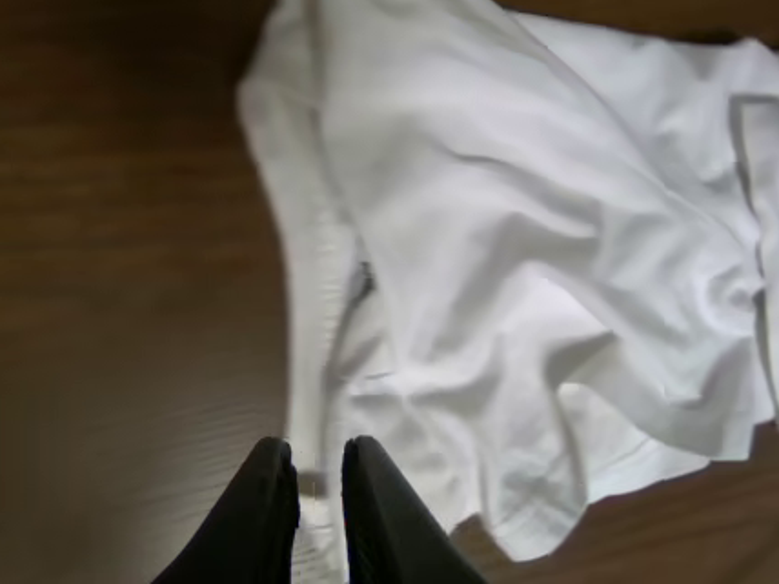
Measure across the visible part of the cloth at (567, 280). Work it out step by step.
Real span ≈ 21.4 cm
Endpoints: (567, 22), (567, 533)
Span in the image = 533 − 22 = 511 px
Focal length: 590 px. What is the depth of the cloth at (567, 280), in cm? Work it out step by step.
Depth = focal length × real span / span in the image = 590 × 21.4 / 511 = 24.7 cm
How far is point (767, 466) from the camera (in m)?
0.29
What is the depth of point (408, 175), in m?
0.24
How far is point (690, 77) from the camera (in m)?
0.28
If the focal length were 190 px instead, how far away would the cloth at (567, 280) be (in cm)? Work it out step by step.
Depth = focal length × real span / span in the image = 190 × 21.4 / 511 = 8.0 cm
